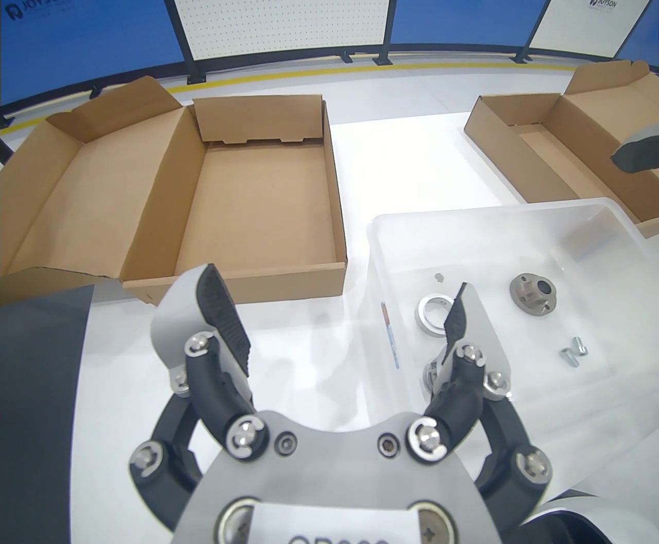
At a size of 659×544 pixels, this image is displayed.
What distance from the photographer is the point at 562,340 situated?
26.7 centimetres

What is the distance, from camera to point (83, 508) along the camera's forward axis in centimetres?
18.8

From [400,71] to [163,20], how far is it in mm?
1372

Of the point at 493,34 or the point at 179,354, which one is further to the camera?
the point at 493,34

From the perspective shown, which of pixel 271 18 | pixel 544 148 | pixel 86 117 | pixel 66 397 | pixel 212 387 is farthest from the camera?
pixel 271 18

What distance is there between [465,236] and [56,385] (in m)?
0.47

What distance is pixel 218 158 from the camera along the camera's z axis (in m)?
0.40

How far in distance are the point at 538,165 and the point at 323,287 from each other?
35.6cm

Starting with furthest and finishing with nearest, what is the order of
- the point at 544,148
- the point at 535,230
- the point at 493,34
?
the point at 493,34
the point at 544,148
the point at 535,230

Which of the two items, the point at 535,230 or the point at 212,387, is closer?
the point at 212,387

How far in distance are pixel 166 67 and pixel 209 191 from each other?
154.9cm

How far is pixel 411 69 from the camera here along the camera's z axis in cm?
155.8

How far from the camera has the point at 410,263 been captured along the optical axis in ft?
0.99

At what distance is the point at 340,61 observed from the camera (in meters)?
1.59

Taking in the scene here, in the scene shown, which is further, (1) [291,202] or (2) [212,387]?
(1) [291,202]

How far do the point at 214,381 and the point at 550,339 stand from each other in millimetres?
354

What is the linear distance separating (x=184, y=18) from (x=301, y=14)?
62.1 cm

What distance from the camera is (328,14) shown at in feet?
4.30

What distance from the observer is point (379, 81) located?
1469 mm

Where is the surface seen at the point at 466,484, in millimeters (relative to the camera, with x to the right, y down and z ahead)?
(34, 49, 54)

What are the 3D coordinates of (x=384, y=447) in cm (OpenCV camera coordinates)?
(1.6, 4.5, 6.3)

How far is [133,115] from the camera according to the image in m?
0.36

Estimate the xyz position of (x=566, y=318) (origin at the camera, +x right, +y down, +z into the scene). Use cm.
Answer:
(29.4, 5.3, 28.0)
